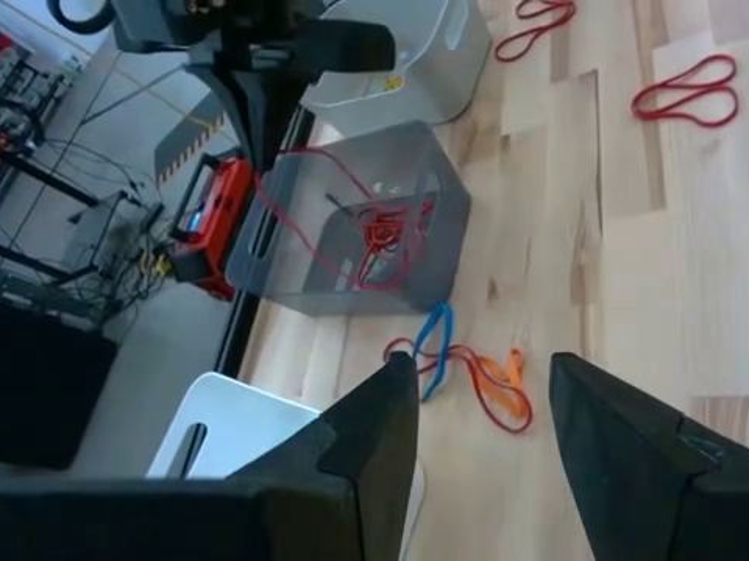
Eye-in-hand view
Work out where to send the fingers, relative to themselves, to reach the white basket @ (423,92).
left 1.0 in, up 2.5 in, forward 15.9 in
